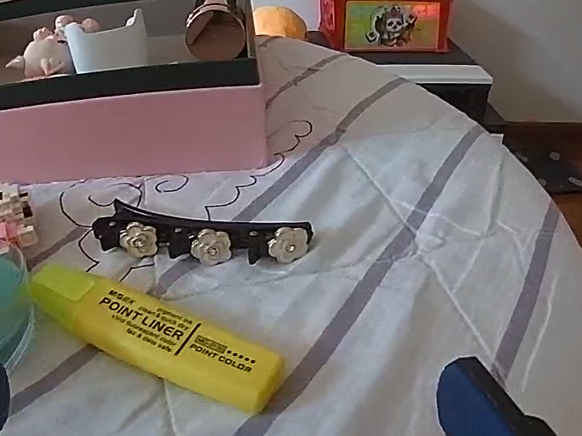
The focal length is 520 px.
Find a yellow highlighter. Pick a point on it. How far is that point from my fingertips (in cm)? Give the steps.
Where the fingertips would meet: at (223, 358), depth ≈ 12.9 cm
Yellow highlighter: at (111, 316), depth ≈ 17.1 cm
Ahead = object depth - fingertip depth = 17.1 - 12.9 = 4.2 cm
Right of the fingertips ≈ -3.8 cm
Down from the fingertips ≈ -0.2 cm
Distance = sqrt(ahead^2 + right^2 + down^2) = sqrt(4.2^2 + (-3.8)^2 + (-0.2)^2) = 5.7 cm
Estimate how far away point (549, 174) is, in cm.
141.1
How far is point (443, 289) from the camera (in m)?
0.179
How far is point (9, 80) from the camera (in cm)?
39.3
